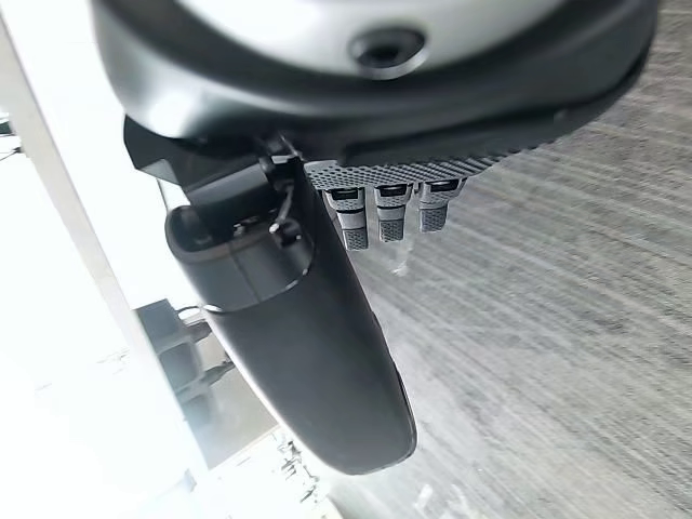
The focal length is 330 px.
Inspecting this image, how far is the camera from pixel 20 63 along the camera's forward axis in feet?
1.975

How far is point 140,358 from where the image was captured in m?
1.016

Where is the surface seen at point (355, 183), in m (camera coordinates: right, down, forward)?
(0.003, -0.024, 0.090)

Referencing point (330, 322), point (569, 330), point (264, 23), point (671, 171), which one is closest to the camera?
point (264, 23)

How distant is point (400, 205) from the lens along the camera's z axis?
158mm

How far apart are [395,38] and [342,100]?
0.010 meters

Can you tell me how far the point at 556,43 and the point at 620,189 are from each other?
62.8 centimetres

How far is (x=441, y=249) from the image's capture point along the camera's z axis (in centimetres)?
82.9

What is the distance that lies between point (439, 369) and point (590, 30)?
1059mm

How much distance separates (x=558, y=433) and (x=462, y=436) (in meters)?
0.347

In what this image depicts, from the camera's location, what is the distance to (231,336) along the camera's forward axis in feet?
0.202

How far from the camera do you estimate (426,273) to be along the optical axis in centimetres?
90.0

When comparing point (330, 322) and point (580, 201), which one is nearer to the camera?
point (330, 322)

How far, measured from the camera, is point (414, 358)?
108.9cm

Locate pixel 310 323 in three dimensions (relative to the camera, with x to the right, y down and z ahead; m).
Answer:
(-0.007, 0.010, 0.061)

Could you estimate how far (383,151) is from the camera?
0.059 m

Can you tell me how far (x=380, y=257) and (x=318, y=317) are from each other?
982 mm

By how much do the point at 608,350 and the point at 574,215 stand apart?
10.46 inches

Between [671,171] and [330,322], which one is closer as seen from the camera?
[330,322]

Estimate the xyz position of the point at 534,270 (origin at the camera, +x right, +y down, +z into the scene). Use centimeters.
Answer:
(38.4, 0.3, 66.6)

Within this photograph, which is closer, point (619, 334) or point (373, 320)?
point (373, 320)

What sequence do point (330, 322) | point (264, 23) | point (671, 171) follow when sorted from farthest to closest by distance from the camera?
point (671, 171) > point (330, 322) > point (264, 23)

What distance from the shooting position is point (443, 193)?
13.9 centimetres
